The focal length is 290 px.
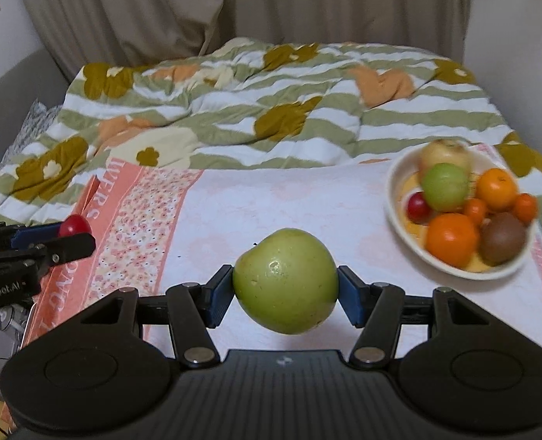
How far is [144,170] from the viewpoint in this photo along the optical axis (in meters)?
0.46

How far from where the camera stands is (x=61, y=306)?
0.30 m

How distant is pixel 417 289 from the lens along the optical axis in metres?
0.26

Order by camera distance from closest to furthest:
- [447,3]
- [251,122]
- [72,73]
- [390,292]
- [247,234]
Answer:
1. [390,292]
2. [247,234]
3. [251,122]
4. [447,3]
5. [72,73]

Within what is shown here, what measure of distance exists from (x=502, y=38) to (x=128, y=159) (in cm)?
133.8

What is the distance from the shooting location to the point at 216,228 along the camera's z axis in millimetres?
347

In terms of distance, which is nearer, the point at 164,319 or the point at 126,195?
the point at 164,319

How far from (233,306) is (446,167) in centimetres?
25.8

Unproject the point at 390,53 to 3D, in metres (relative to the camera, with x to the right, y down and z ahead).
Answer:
(0.480, -0.670, 0.967)

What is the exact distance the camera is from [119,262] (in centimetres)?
33.7

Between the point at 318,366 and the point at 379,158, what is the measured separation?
63.6cm

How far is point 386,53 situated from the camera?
97.4 cm

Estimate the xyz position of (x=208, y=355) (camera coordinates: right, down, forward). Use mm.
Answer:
(-15, 31, 61)

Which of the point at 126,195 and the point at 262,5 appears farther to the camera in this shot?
the point at 262,5

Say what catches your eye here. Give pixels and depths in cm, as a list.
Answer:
- white cloth [279, 204]: 35.4 cm
- red fruit [74, 225]: 18.0 cm
- kiwi [503, 239]: 23.0 cm
- big green apple [285, 280]: 11.9 cm
- cream bowl [396, 216]: 27.8 cm

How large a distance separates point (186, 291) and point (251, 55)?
114.6 cm

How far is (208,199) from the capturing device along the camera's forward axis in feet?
1.24

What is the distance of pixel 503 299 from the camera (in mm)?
228
